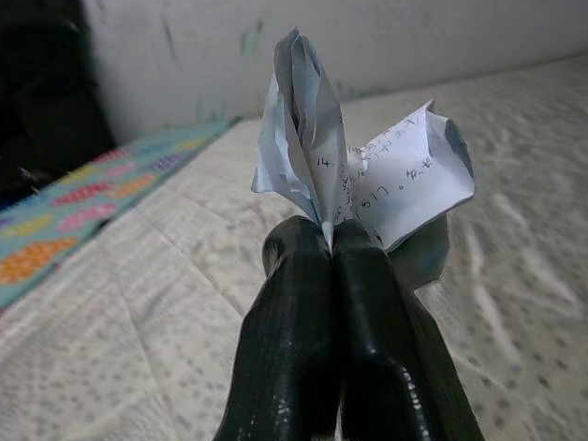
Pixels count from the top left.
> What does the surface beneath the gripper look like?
It is a pale, wrinkled covering with a small repeating pattern.
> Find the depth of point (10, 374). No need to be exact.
407 millimetres or so.
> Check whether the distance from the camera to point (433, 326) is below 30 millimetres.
no
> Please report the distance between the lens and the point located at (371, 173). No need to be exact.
Roughly 129 millimetres from the viewpoint.
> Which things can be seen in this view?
Crumpled paper with writing, dark gripper fingers, patterned covering, colorful mat or cloth, pale wall.
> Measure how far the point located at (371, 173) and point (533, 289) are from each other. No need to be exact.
Estimated: 290 millimetres.
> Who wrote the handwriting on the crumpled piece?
Can't tell from the photo.
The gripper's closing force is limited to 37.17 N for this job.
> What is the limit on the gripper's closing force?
The closing force is limited to 37.17 N.
